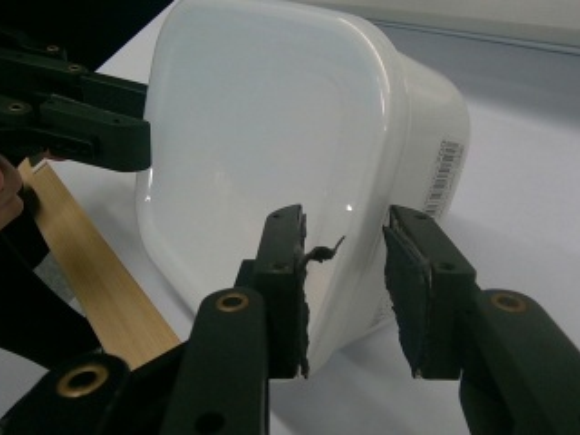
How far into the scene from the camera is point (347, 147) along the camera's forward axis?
9.8cm

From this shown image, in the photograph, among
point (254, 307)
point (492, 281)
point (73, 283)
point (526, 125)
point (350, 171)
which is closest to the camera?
point (254, 307)

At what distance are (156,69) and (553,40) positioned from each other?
7.85 inches

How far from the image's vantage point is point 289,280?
0.07m

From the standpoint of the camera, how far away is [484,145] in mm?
191

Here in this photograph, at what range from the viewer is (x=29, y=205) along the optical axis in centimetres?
37.2

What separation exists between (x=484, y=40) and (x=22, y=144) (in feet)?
0.79

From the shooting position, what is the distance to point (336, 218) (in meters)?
0.10

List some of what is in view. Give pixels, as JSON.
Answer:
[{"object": "white tub", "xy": [265, 127]}]

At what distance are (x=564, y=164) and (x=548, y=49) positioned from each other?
0.246 ft

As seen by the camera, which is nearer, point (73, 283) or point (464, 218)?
point (464, 218)

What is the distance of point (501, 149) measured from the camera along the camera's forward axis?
7.35 inches

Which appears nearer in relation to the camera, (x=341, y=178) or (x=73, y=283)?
(x=341, y=178)

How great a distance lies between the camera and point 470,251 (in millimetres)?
168

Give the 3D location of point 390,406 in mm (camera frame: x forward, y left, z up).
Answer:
(151, -39, -74)

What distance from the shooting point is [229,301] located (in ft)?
0.22

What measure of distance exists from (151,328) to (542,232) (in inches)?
8.00

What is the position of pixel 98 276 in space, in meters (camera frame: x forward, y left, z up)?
(0.276, 0.130, -0.040)
